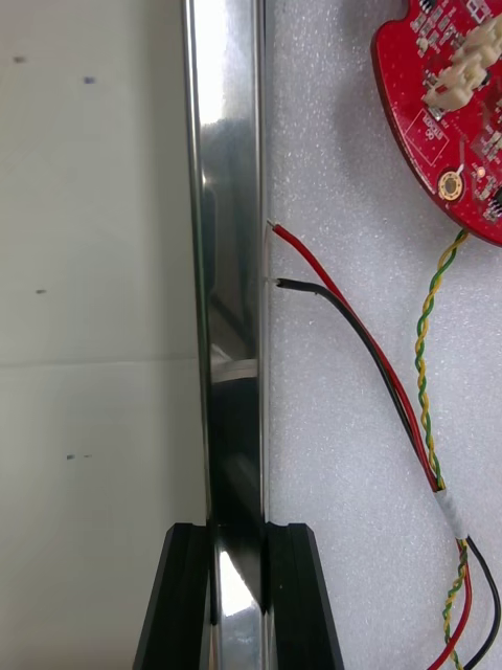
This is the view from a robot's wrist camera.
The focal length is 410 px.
> How far is the circuit board at (449, 114) from where the picture was taken, in inches?
About 4.9 in
> Camera distance of the spot at pixel (120, 127), in inches?
About 4.7 in
> In three-dimensional space, how far apart are the spot at pixel (456, 595) and the circuit board at (449, 114), in inches?
About 7.9 in
> Check whether the distance from the camera to the spot at pixel (62, 535) is below 2.6 in. Return a boolean.
False
> For the log: distance between the spot at pixel (37, 407) and the spot at pixel (62, 535), in inches?
About 2.1 in
